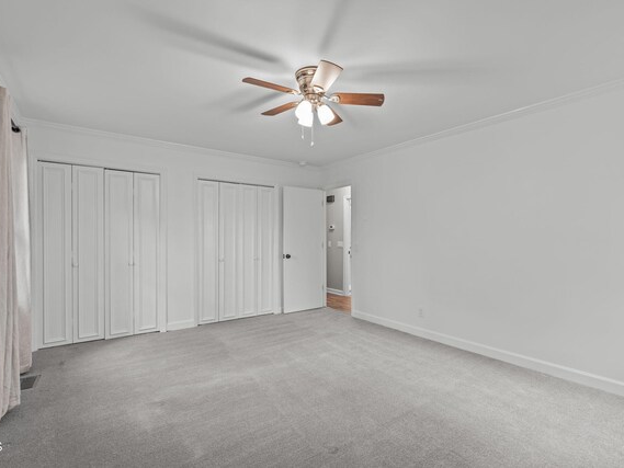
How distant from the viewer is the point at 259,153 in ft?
16.5

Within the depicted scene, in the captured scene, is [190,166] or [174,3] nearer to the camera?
[174,3]

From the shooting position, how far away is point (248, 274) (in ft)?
17.1

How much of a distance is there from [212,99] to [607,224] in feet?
11.5

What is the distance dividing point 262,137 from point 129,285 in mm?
2480

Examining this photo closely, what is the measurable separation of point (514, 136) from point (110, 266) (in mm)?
4734

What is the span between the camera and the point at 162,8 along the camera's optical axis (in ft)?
6.01

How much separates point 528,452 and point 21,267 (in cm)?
408

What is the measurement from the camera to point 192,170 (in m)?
4.68

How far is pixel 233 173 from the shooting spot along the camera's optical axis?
5018mm

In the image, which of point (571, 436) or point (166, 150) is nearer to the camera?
point (571, 436)

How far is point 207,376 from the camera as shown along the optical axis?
306 cm

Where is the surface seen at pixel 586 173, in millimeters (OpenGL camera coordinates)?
(2341, 516, -2864)

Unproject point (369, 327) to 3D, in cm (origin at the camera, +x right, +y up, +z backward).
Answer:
(79, -128, -466)

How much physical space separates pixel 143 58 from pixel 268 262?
3.51m

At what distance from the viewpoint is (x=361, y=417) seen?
7.76 feet

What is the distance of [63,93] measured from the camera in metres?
2.96

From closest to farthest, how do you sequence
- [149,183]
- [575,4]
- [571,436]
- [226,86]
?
[575,4] → [571,436] → [226,86] → [149,183]

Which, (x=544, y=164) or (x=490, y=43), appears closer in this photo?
(x=490, y=43)

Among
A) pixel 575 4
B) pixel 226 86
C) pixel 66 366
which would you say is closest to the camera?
pixel 575 4

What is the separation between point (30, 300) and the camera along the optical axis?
3.13 metres

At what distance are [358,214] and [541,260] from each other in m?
2.56

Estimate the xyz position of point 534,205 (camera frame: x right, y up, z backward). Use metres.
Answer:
(2.11, 0.27, -3.18)
